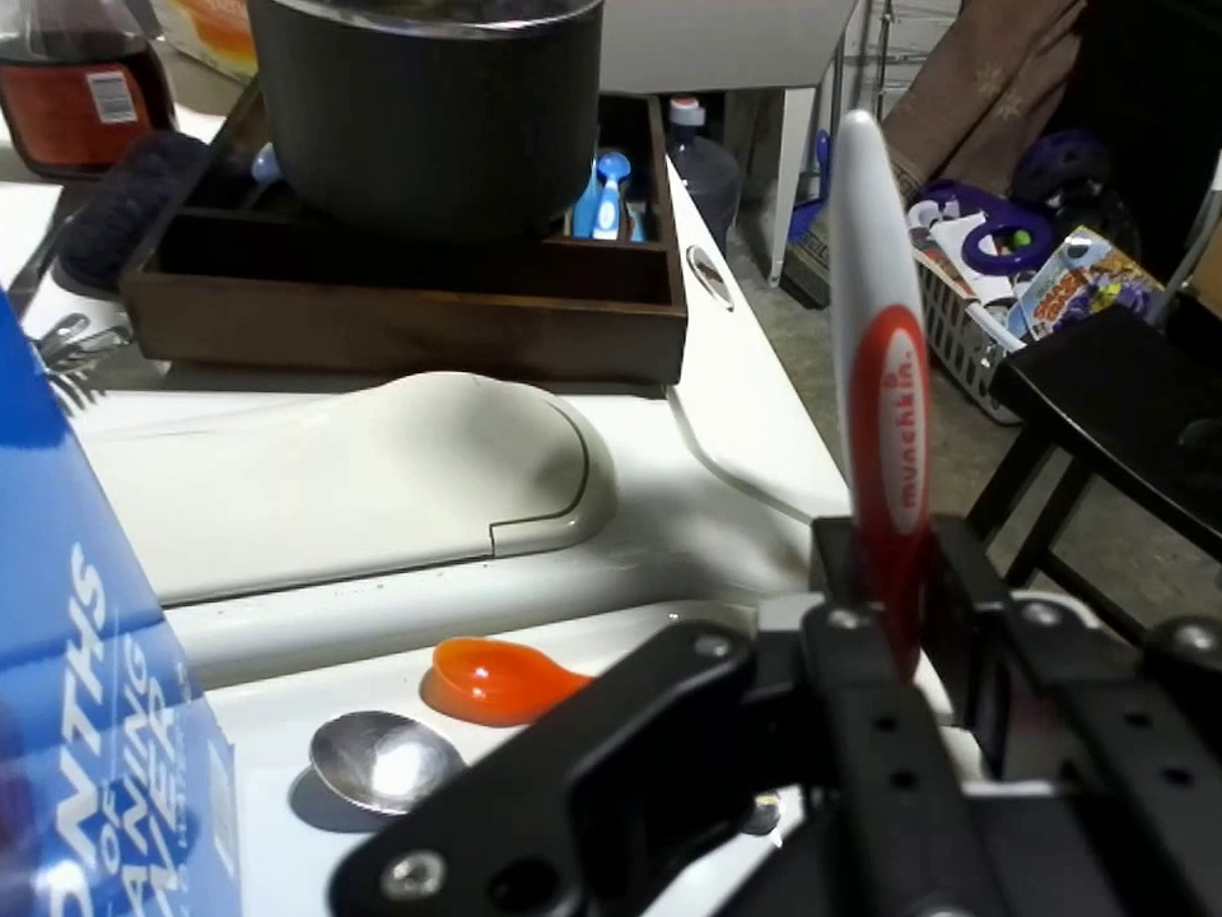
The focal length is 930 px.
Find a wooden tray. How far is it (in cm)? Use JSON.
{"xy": [413, 317], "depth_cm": 51.1}
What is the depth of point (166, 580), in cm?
40.7
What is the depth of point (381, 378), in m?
0.534
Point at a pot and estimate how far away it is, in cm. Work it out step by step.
Position in the image: (423, 113)
Endpoints: (269, 122), (597, 122)
Apparent size = 597 - 269 = 328 px
Real size ≈ 17.8 cm
Distance from the camera = focal length * real size / apparent size = 930 * 17.8 / 328 = 50.5 cm
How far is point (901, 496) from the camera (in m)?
0.151
